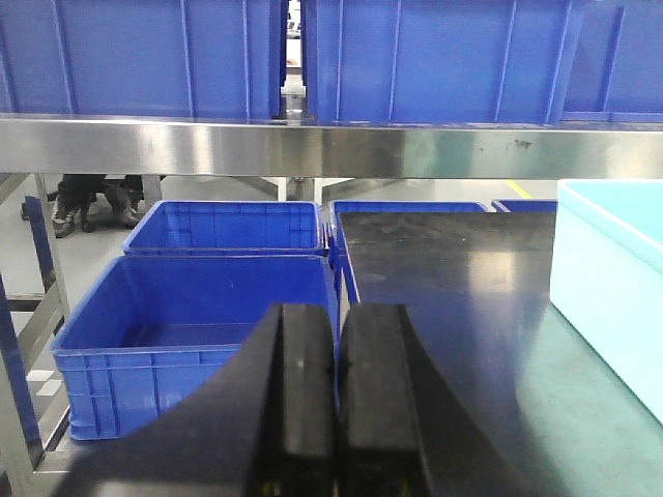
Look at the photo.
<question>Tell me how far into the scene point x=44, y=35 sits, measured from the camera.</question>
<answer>About 56.0 centimeters</answer>
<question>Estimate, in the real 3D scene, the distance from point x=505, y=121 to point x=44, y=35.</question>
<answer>About 54.3 centimeters</answer>
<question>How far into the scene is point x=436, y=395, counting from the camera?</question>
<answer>About 8.6 centimeters</answer>
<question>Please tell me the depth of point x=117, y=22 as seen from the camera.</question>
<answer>About 56.1 centimeters</answer>
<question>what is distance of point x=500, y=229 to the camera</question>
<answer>About 59.5 centimeters</answer>
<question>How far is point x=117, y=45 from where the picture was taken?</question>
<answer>About 56.9 centimeters</answer>
